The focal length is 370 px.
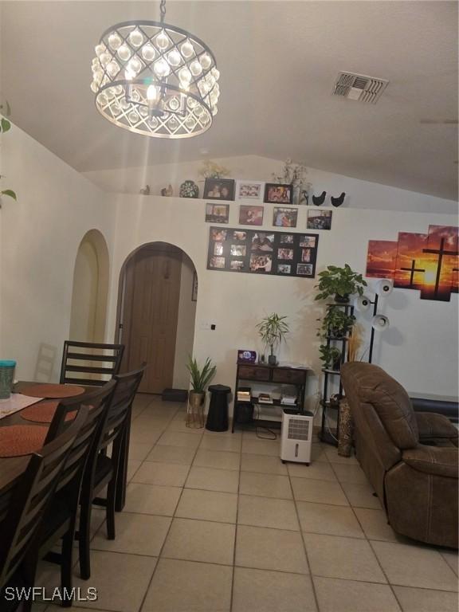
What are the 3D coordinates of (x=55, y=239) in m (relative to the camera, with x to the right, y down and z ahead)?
(-1.45, -0.55, 3.12)

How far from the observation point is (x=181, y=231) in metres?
4.48

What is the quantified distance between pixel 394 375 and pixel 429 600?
272 centimetres

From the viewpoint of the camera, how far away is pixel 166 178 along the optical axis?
494 centimetres

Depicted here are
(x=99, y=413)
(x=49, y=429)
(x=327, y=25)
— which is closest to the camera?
(x=49, y=429)

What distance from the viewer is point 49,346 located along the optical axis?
10.4 feet

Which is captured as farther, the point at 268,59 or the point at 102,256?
the point at 102,256

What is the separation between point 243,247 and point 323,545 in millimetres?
3083

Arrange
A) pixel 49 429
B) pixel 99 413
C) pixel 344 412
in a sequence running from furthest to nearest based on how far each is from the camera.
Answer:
pixel 344 412, pixel 99 413, pixel 49 429

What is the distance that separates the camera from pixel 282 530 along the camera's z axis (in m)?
2.35

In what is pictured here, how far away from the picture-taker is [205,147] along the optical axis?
457 centimetres

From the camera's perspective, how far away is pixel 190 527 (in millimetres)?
2299

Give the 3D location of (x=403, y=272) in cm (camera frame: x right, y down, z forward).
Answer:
(202, -38, 435)

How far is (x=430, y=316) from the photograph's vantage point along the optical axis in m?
4.34

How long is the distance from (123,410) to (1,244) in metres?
1.42

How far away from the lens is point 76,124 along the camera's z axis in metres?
3.63

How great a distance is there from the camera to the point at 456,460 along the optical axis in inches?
87.4

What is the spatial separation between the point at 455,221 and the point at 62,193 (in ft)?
13.6

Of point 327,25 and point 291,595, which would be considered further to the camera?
point 327,25

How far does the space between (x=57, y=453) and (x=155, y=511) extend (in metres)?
1.69

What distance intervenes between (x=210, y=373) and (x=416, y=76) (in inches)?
131

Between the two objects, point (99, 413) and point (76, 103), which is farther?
point (76, 103)

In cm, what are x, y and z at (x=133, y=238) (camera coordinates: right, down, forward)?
(-115, -81, 450)
